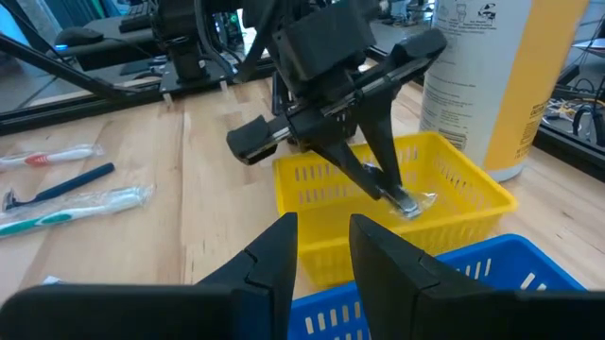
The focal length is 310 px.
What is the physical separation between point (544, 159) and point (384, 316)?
1.131 ft

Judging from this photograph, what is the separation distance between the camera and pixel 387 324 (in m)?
0.073

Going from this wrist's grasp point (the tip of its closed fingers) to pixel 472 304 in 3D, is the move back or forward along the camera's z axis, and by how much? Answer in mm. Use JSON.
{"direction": "back", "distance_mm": 65}

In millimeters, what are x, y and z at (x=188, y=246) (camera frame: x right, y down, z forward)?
(-101, 68, 278)

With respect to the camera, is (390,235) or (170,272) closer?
(390,235)

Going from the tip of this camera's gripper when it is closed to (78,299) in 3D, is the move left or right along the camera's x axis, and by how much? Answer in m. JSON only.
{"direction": "left", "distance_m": 0.035}

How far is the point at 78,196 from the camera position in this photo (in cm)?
35.8

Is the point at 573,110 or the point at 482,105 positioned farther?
the point at 573,110

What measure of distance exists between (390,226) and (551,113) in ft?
7.838

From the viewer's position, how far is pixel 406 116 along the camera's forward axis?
0.427 metres

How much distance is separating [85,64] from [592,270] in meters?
1.021

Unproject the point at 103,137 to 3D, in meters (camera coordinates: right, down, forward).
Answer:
(-0.313, -0.055, 0.484)

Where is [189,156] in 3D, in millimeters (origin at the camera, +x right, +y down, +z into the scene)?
(-147, -21, 408)

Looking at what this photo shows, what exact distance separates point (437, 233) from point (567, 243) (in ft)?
0.418

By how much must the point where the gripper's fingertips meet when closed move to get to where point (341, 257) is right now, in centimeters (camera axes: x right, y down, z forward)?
(1.6, 3.6, 8.6)

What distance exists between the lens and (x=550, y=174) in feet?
0.986

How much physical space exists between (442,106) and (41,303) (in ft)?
0.985

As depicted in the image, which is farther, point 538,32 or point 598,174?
point 598,174

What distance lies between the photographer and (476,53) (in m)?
0.236

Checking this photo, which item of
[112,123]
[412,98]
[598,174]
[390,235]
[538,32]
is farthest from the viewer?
[112,123]

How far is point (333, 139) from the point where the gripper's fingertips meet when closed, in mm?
132

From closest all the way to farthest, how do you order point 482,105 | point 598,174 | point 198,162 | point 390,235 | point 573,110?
point 390,235 < point 482,105 < point 598,174 < point 198,162 < point 573,110

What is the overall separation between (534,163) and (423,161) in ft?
0.409

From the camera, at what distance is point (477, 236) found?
20.7 cm

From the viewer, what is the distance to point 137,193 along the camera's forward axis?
33.9 cm

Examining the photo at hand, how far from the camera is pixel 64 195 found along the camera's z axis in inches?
14.49

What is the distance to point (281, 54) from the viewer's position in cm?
21.5
